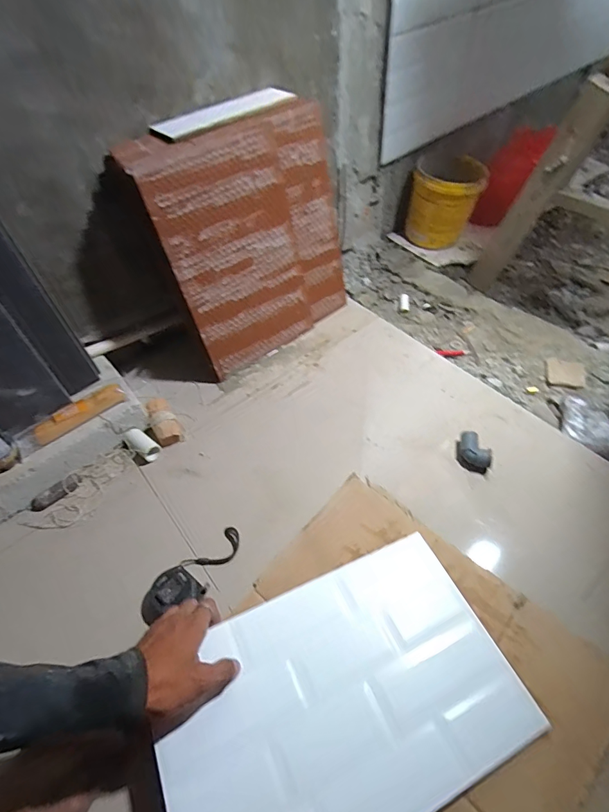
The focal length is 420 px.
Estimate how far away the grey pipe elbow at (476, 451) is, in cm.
68.5
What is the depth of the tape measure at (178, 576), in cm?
61.1
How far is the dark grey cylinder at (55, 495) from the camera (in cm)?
69.7
